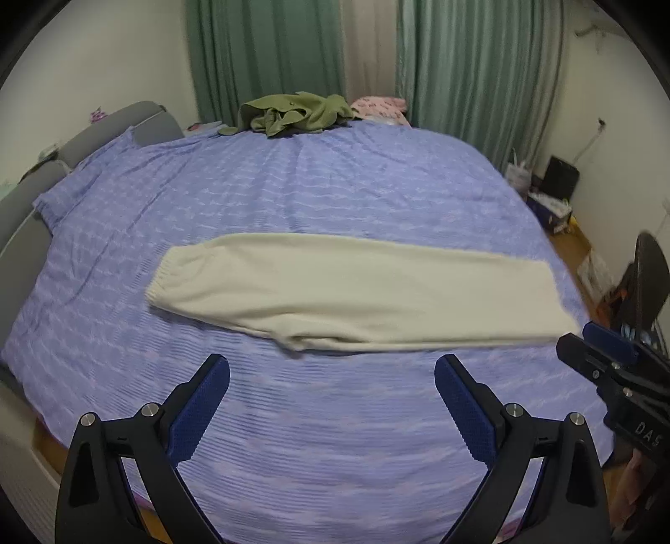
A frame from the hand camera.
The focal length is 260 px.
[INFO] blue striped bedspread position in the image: (318, 440)
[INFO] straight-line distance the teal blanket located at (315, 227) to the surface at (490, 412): teal blanket not found
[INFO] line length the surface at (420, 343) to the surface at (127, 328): 60.2 centimeters
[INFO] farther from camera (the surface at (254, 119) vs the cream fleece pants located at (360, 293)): the surface at (254, 119)
